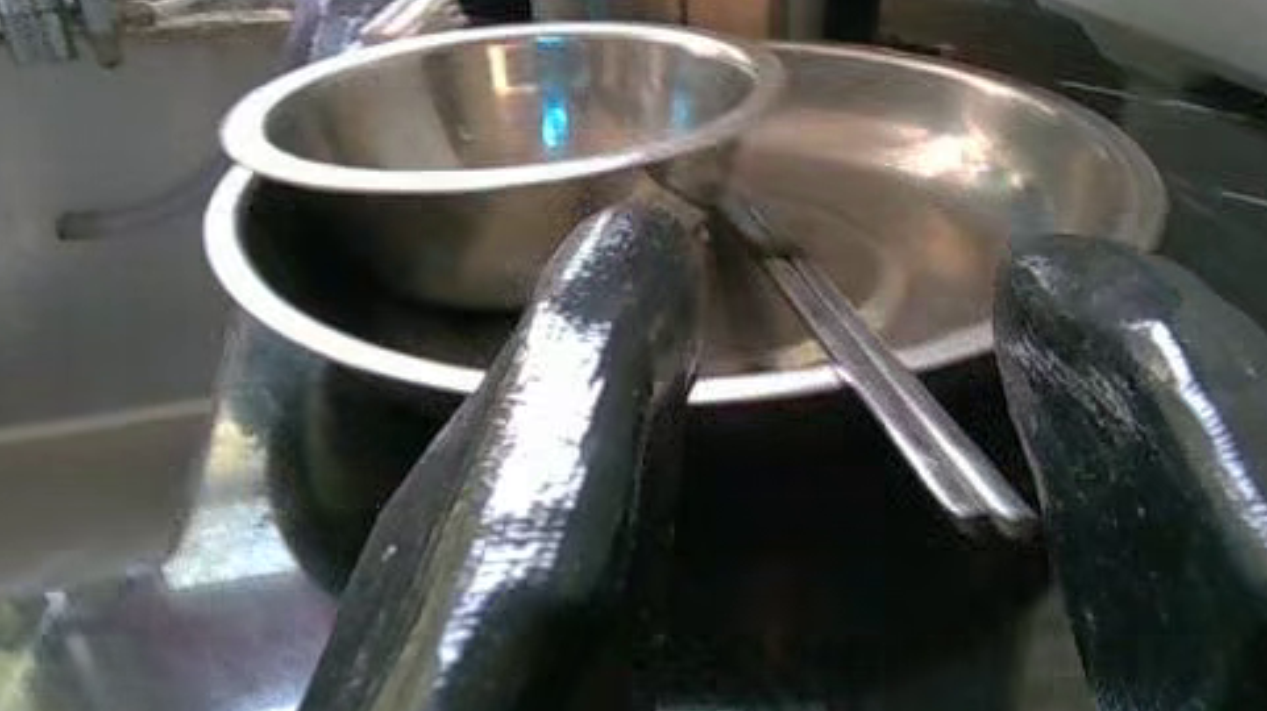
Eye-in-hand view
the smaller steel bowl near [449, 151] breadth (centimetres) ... 9.3
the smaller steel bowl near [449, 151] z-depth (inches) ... 10.2
